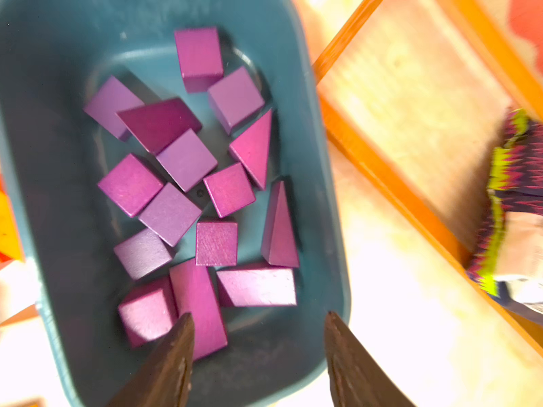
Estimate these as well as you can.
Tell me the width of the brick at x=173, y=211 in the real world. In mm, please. 31 millimetres
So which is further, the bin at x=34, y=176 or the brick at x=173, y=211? The more distant is the brick.
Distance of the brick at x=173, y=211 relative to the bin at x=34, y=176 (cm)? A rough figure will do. Just about 7 centimetres.
